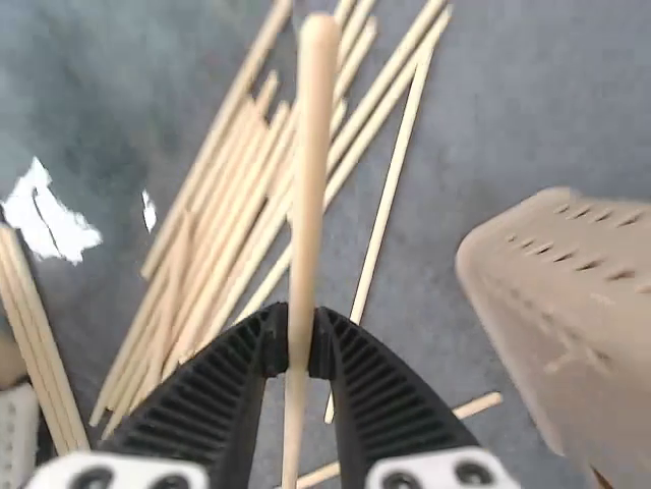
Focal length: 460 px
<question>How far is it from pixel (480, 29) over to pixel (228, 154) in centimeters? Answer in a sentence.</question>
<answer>Between pixel (480, 29) and pixel (228, 154), the distance is 14 centimeters.</answer>
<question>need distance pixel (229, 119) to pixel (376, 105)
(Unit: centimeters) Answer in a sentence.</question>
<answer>The direct distance between pixel (229, 119) and pixel (376, 105) works out to 7 centimeters.</answer>
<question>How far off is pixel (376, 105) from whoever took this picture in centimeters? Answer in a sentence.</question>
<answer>The camera is separated from pixel (376, 105) by 23 centimeters.</answer>
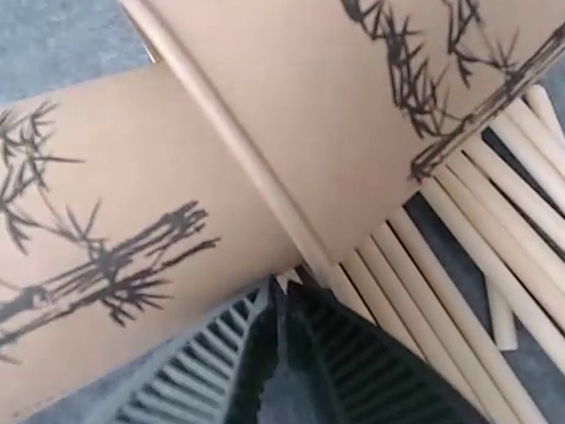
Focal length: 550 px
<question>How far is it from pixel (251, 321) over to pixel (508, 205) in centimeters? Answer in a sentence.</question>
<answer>Between pixel (251, 321) and pixel (508, 205), the distance is 8 centimeters.</answer>
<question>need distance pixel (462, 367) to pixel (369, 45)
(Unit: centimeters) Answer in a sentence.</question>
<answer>The direct distance between pixel (462, 367) and pixel (369, 45) works out to 9 centimeters.</answer>
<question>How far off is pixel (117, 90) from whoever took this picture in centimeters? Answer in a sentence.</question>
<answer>The camera is separated from pixel (117, 90) by 10 centimeters.</answer>
